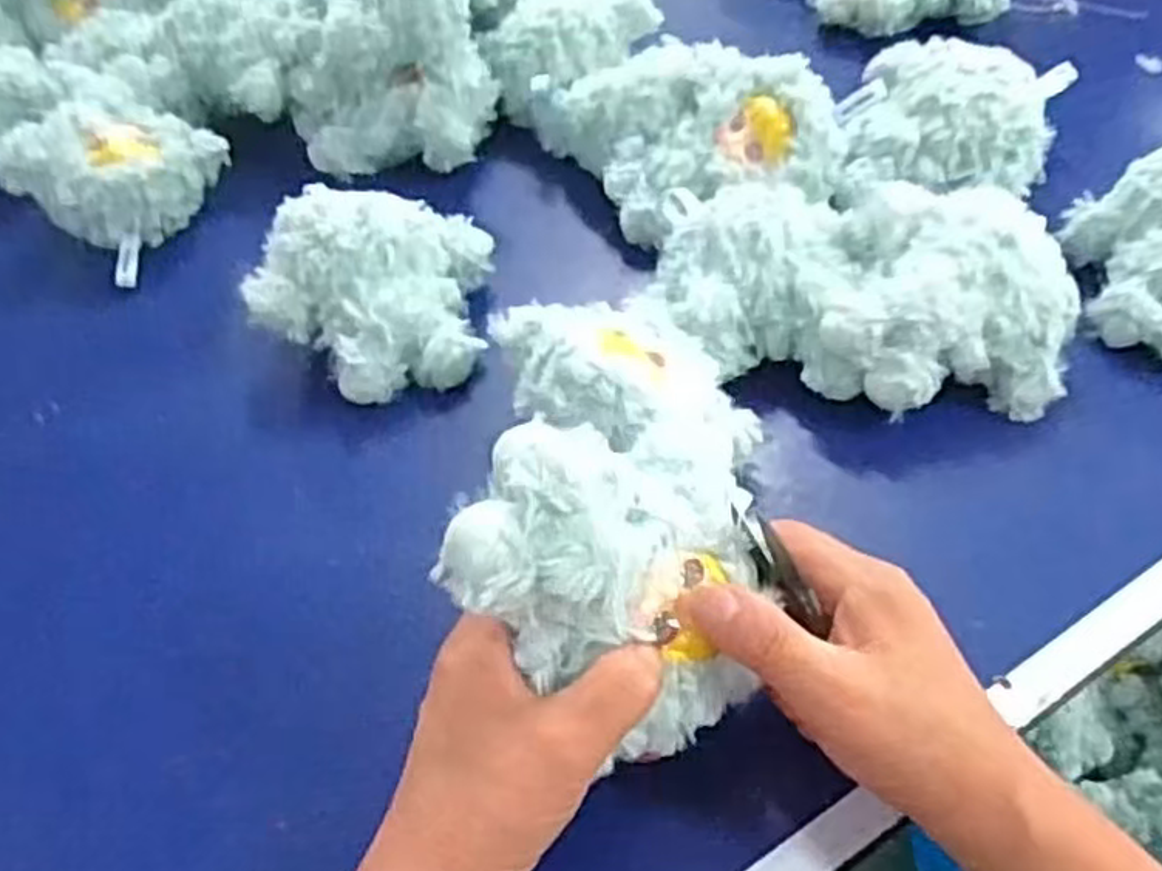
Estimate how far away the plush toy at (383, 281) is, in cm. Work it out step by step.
Endpoints: (240, 284), (485, 284)
Actual size ≈ 13.1 cm
Size in the image = 485 - 240 = 245 px
Focal length ≈ 1030 px
Distance = focal length × actual size / size in the image = 1030 × 13.1 / 245 = 55.1 cm
